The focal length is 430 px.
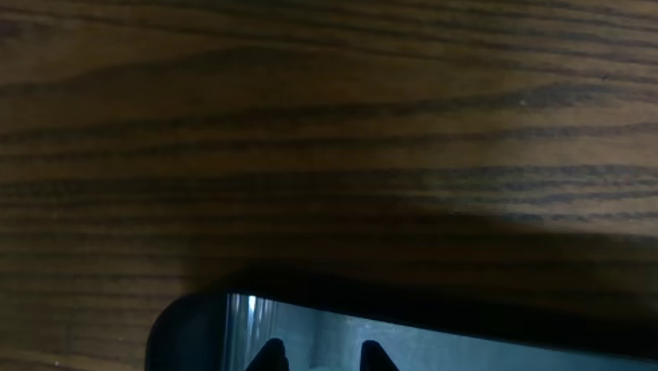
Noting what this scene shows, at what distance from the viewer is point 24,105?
6.01 inches

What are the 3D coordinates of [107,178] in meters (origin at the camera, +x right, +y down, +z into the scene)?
(-0.079, -0.002, 0.153)

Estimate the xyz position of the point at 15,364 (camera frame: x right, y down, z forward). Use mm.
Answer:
(-126, 72, 167)

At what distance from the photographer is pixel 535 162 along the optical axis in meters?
0.143

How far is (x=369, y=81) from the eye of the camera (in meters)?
0.143

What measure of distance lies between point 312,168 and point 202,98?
0.044 m

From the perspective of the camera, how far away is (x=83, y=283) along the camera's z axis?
0.160 metres

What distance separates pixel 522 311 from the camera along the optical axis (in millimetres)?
148

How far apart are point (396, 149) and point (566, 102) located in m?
0.056

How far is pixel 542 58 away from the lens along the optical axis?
14.0 centimetres

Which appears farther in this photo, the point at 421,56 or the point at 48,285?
the point at 48,285

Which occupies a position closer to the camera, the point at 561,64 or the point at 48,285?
the point at 561,64

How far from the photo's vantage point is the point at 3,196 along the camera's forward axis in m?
0.158

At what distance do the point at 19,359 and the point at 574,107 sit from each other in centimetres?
22.5

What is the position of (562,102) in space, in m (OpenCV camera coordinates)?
(0.075, -0.027, 0.141)

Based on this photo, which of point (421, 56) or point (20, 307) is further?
point (20, 307)

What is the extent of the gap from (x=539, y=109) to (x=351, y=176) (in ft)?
0.212

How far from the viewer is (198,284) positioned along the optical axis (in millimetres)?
157

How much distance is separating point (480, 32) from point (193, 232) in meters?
0.117

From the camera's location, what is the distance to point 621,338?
0.456 ft
